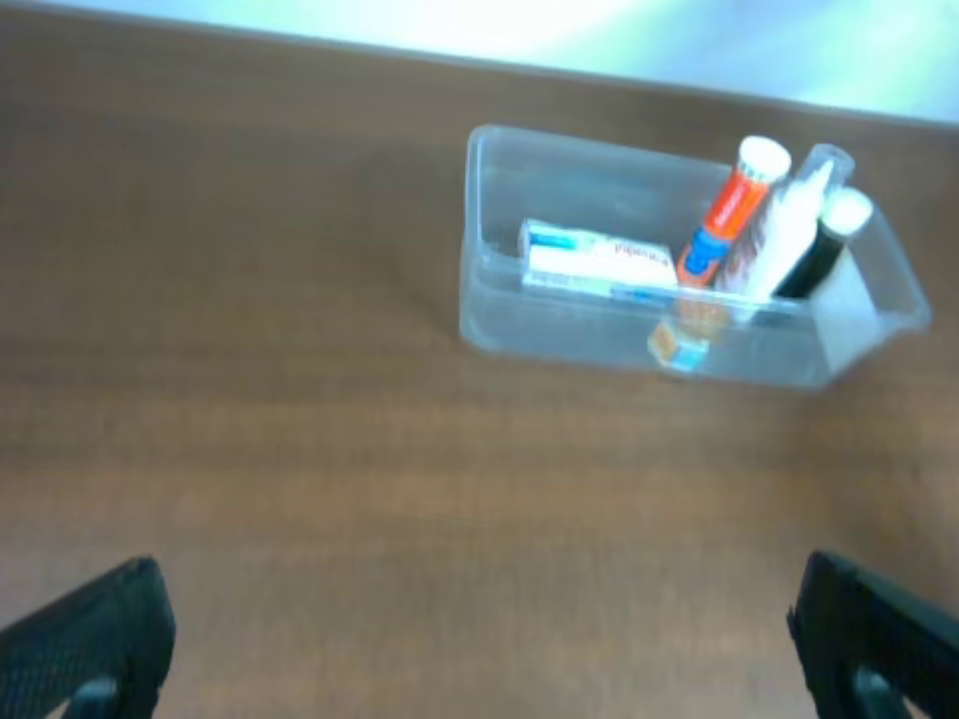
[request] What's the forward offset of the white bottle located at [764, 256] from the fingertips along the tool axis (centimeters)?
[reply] 38.9 cm
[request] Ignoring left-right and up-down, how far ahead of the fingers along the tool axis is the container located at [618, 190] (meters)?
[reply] 0.426 m
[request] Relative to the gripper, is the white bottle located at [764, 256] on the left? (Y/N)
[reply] N
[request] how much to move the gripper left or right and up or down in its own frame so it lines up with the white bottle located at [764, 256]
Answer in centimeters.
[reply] right by 20.1 cm, down by 6.8 cm
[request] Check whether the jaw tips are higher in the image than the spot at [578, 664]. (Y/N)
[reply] Y
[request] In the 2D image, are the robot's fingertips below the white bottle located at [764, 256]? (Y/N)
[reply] Y
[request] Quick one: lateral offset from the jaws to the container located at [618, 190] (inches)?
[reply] right by 3.8 in
